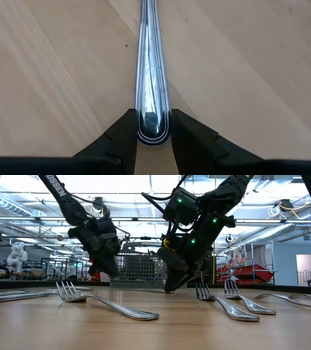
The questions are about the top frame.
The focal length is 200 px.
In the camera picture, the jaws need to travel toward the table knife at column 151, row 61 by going up.
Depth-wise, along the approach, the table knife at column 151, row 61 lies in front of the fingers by 0.6 inches.
